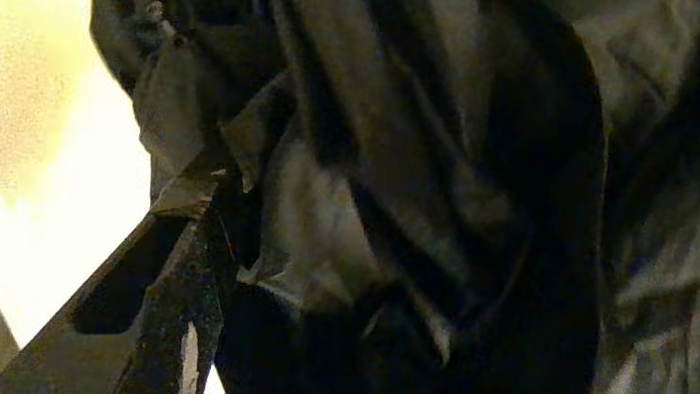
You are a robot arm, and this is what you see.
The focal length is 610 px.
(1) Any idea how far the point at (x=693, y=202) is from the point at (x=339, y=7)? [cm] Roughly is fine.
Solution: Approximately 6 centimetres.
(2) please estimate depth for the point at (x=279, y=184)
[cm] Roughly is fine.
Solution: About 9 centimetres from the camera.
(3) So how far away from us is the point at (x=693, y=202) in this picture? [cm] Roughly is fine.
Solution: Maybe 9 centimetres.
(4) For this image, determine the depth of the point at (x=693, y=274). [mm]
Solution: Roughly 87 millimetres from the viewpoint.
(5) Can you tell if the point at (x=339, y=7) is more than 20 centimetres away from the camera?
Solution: no
